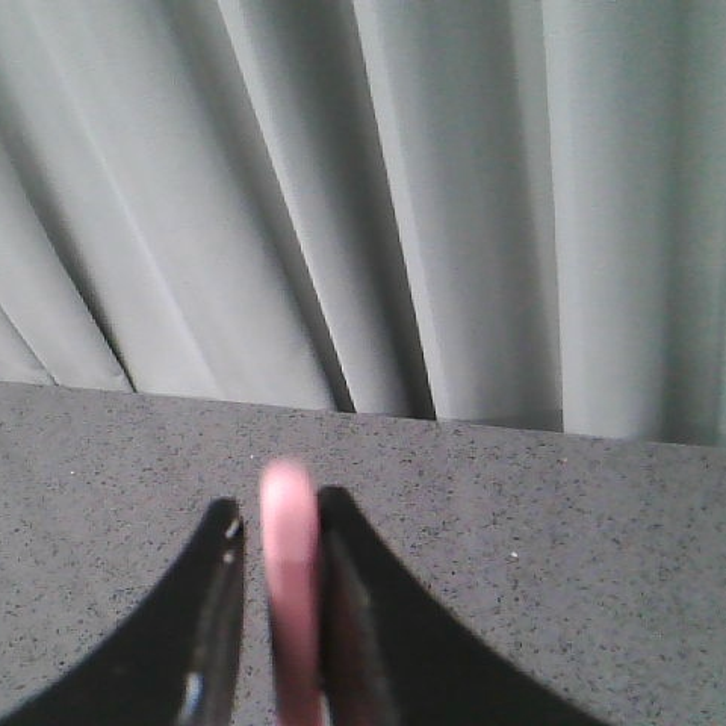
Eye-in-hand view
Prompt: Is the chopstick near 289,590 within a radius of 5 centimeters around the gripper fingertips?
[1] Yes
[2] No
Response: 1

